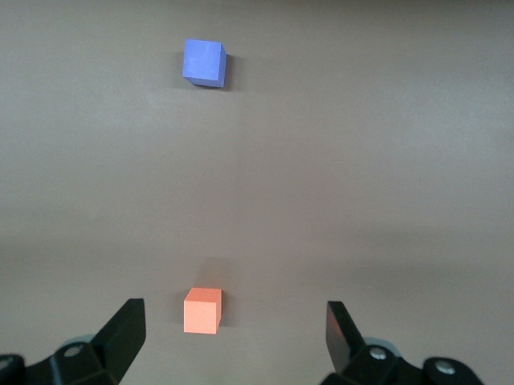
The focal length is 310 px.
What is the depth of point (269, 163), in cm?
58.6
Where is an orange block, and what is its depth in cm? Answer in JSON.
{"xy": [202, 302], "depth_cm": 56.8}
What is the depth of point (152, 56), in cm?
56.6
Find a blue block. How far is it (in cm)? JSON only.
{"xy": [204, 56], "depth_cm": 50.9}
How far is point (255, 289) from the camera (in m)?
0.621
